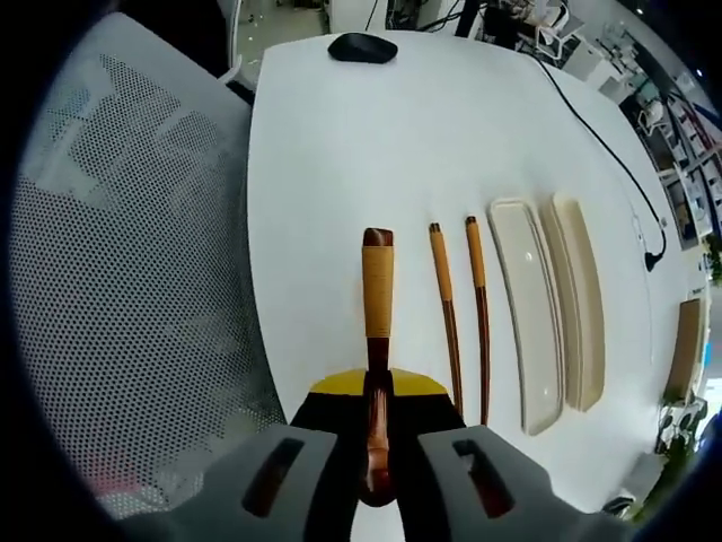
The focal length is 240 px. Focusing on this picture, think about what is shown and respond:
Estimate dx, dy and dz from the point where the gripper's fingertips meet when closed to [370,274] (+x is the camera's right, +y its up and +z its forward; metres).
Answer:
(-0.012, 0.051, -0.009)

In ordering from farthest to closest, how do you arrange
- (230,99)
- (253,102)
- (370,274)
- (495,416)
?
(253,102) → (230,99) → (495,416) → (370,274)

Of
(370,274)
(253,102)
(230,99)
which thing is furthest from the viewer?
(253,102)

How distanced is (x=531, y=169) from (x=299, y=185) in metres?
0.260

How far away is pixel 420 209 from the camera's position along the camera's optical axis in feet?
0.660

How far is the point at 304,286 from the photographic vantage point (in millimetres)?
182

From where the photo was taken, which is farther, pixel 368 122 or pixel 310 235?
pixel 368 122

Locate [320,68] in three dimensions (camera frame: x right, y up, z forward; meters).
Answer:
(-0.072, 0.275, 0.244)

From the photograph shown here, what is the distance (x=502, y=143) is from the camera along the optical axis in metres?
0.228

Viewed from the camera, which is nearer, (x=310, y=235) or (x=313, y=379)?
(x=313, y=379)

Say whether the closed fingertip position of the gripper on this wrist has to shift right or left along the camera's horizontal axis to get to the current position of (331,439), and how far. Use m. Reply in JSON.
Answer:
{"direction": "left", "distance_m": 0.024}

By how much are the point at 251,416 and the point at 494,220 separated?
0.289 metres

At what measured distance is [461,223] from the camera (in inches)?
7.90

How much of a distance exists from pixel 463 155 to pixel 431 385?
22.0 centimetres

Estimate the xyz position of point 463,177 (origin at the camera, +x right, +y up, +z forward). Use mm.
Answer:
(88, 85, 212)

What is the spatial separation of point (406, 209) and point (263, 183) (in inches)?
5.32

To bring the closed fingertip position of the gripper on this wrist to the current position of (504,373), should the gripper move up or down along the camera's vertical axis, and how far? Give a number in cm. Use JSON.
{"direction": "down", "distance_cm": 4.1}

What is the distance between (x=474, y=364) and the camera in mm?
175

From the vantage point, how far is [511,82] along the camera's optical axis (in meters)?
0.270

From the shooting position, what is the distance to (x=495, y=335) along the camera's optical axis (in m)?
0.180

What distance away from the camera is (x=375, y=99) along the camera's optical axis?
0.230 metres

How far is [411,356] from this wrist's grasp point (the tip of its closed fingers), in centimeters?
5.3

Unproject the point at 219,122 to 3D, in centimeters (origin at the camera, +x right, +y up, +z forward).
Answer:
(-17.6, 16.4, 19.6)

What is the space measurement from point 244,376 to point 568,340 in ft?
1.039

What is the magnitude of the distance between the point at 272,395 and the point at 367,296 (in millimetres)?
163

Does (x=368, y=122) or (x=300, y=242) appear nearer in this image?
(x=300, y=242)

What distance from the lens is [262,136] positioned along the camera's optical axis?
21.3cm
